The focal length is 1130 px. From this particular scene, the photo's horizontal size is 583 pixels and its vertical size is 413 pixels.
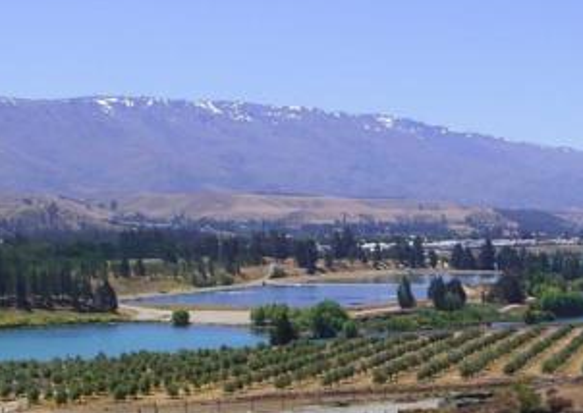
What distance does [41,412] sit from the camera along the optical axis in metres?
73.4

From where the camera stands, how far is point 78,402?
76.7 m

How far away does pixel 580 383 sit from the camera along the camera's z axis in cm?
3964

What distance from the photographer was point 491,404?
37.5 metres

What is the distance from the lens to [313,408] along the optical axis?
219 feet

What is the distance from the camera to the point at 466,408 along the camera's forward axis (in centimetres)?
3862

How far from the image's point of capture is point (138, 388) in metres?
79.6

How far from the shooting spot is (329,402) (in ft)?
225

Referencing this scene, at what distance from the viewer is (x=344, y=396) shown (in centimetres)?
7022
